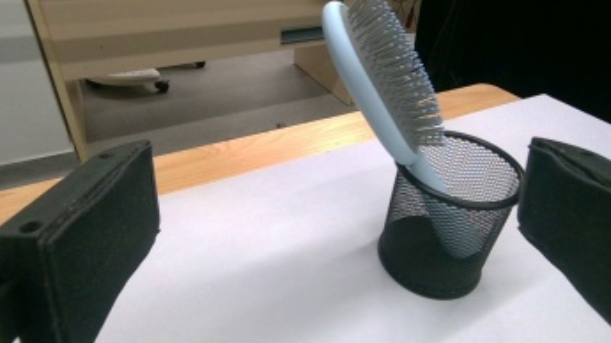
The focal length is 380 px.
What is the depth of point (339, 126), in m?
0.527
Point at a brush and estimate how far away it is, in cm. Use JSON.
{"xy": [376, 60], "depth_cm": 21.3}
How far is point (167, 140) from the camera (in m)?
1.541
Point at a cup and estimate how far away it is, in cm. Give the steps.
Position in the image: (480, 174)
Edge pixels: (407, 289), (478, 138)
Apparent size = √((478 - 407)² + (289 - 138)²) = 167 px
Physical size ≈ 12.7 cm
Distance = focal length · physical size / apparent size = 380 · 12.7 / 167 = 28.9 cm
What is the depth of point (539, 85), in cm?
132.7
